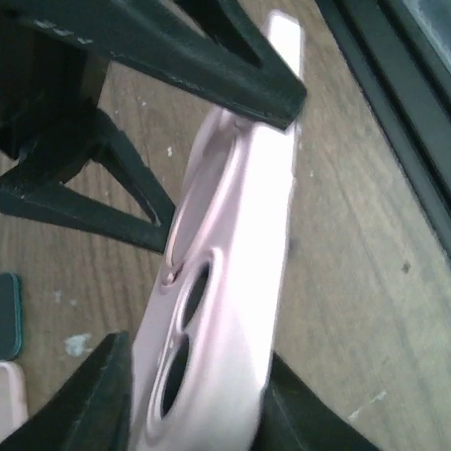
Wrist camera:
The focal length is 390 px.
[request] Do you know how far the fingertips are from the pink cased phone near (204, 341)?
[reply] 2.8cm.
